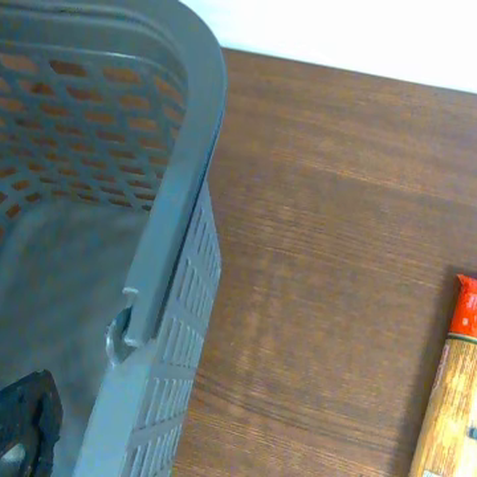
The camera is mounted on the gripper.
Operator: Which way, and how far, should the hand shift sideways to be centered on the grey basket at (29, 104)? Use cm. Just the number. Use signs: + is right.
Robot: -18.1
Operator: Is the gripper going to be short of the grey basket even after moving 50 centimetres in the direction it points?
Robot: No.
